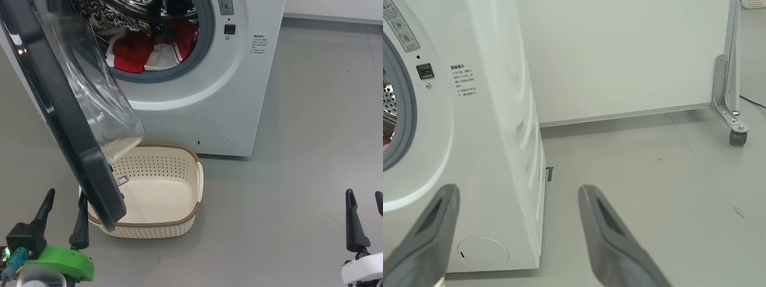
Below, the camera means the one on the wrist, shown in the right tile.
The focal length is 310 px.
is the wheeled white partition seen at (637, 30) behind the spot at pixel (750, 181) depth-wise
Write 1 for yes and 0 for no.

1

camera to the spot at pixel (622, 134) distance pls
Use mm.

Its depth is about 1082 mm.

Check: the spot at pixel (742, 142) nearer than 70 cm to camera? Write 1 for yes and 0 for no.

0

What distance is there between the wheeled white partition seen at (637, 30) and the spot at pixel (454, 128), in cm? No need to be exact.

71 cm

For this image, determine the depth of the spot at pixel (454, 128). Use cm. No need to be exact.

Maybe 43 cm.

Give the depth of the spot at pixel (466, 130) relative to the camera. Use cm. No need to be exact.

It's roughly 43 cm from the lens.

